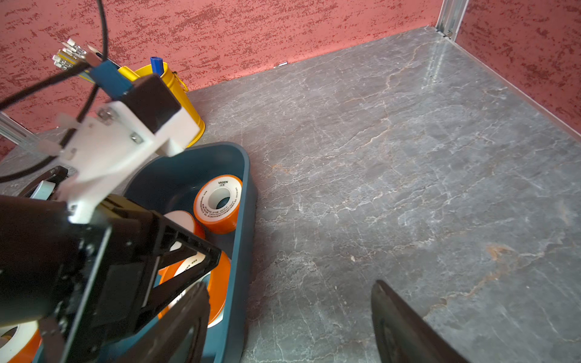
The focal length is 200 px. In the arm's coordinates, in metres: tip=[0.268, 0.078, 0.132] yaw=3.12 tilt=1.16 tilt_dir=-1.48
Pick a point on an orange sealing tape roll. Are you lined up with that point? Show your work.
Orange sealing tape roll: at (218, 217)
Spot straight below the gripper: (319, 325)
Gap right in the image ≈ -0.108 m
Gap up in the image ≈ 0.100 m
Image right, in the arm's axes = (cos(yaw), sin(yaw)) = (cos(3.12), sin(3.12)) = (-1.000, 0.022)
Image up, in the arm's axes = (-sin(yaw), cos(yaw)) = (-0.022, -1.000)
Move = gap right × image right + gap up × image up = -0.108 × (-1.000, 0.022) + 0.100 × (-0.022, -1.000) = (0.106, -0.102) m
Goal = tip + move = (0.268, 0.078) + (0.106, -0.102) = (0.374, -0.024) m
Distance to move = √(0.106² + (-0.102)²) = 0.147 m
Lined up (within 0.02 m)? 0.147 ≥ 0.02, so no
